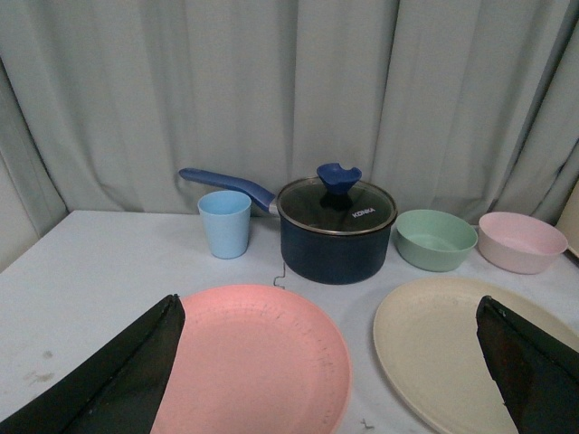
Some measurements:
Does pixel [151, 343] or the white table at pixel [90, 261] sit farther from the camera? Answer in a sentence.
=> Comparing pixel [151, 343] with the white table at pixel [90, 261], the object at greater depth is the white table at pixel [90, 261].
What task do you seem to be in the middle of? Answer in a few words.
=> Handling or arranging tableware
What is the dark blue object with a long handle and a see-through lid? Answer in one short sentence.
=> It is a cooking pot with a glass lid.
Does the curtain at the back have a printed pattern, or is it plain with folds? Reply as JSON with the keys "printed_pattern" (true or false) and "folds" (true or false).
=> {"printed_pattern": false, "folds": true}
Give me the range from the camera to pixel [236, 233]. No need to be exact. Answer in a sentence.
=> From the viewpoint of this photo, pixel [236, 233] is 522 millimetres away.
